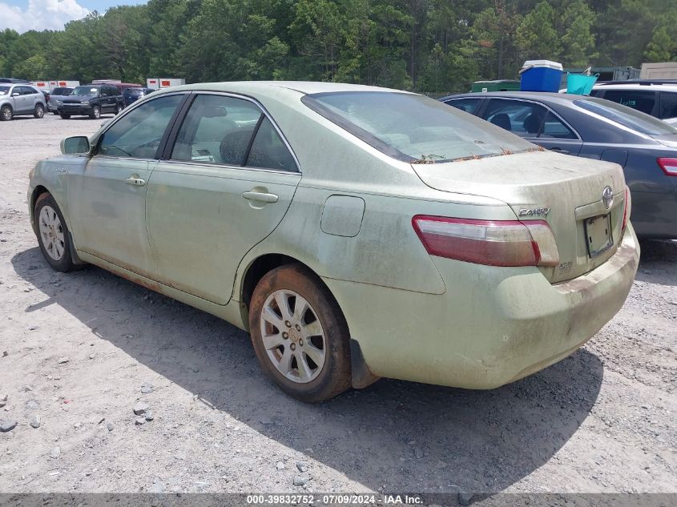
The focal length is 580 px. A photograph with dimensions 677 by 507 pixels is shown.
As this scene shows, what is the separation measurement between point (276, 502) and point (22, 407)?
161 cm

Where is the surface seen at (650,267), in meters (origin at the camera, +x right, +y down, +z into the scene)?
(2.98, 0.14, 5.52)

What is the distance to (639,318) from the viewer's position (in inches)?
168

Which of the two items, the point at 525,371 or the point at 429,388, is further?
the point at 429,388

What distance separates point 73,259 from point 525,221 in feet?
12.8

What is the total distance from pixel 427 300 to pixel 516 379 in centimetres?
56

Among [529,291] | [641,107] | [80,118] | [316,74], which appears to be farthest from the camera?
[316,74]

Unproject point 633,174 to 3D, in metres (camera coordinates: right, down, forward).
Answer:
(2.71, -0.73, 5.31)

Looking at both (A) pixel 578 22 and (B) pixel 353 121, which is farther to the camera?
(A) pixel 578 22

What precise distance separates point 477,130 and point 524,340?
62.5 inches

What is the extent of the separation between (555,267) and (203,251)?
197cm

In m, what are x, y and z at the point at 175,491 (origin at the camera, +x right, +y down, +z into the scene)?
(-0.70, 1.01, 2.46)

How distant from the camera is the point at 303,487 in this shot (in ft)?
8.16

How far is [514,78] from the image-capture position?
4547cm

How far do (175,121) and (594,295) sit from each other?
109 inches

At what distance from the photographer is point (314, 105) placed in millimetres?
3176

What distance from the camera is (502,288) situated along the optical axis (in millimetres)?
2338

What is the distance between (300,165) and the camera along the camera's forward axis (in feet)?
9.82

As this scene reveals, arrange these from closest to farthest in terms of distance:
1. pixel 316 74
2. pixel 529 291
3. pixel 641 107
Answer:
1. pixel 529 291
2. pixel 641 107
3. pixel 316 74

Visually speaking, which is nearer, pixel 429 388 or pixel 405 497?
pixel 405 497

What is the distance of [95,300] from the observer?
15.0ft

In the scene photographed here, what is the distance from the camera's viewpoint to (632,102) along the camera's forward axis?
8438mm

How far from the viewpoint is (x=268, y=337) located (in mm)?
3174
